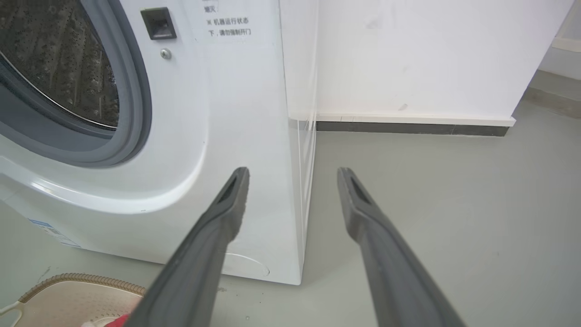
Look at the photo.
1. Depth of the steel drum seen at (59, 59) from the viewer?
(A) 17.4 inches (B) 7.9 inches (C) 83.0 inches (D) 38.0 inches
A
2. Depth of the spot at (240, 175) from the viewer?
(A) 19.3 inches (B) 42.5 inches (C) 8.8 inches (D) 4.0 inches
D
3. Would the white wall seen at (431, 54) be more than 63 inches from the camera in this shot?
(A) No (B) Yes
A
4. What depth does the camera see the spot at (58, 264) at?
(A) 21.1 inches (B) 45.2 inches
A
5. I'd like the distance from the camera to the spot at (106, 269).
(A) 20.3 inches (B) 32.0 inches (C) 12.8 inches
A
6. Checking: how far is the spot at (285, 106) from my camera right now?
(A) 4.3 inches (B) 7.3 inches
B
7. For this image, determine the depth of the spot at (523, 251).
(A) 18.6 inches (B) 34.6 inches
A
